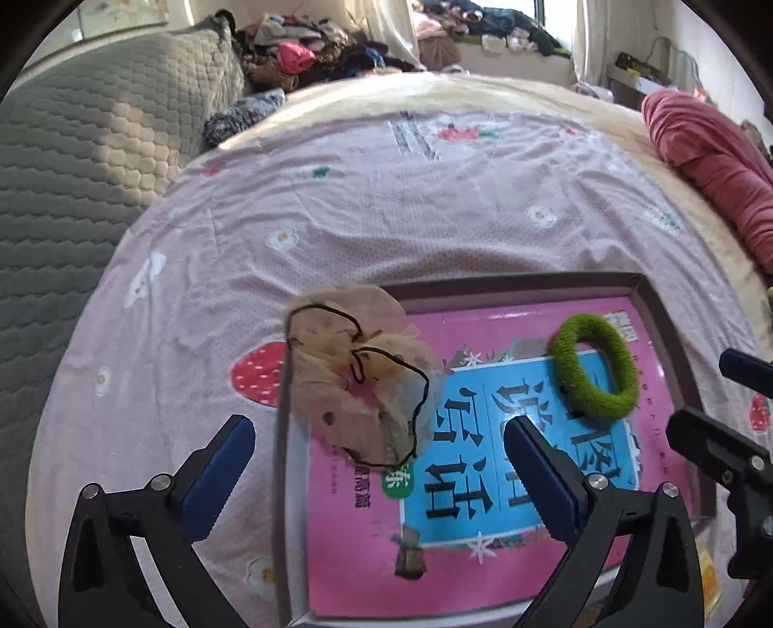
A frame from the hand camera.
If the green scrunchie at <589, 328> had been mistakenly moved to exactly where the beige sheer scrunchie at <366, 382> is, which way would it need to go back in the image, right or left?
right
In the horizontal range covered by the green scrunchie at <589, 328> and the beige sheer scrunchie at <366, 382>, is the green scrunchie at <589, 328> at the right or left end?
right
